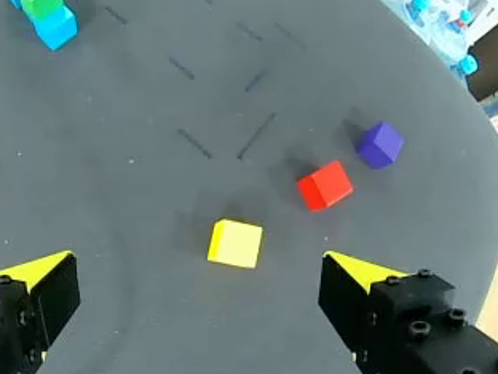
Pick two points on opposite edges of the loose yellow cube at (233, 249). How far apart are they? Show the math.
Physical span ≈ 3.2 cm
Endpoints: (230, 266), (239, 222)
Span in the image = √((239 - 230)² + (266 - 222)²) = 45 px
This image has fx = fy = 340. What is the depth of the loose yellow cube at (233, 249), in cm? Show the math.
Depth = focal length × physical span / span in the image = 340 × 3.2 / 45 = 24.2 cm
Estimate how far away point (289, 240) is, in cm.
27.1
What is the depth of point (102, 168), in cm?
26.0
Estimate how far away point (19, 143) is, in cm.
25.2
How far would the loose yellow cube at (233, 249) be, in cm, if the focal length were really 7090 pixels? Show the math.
Depth = focal length × physical span / span in the image = 7090 × 3.2 / 45 = 504.2 cm
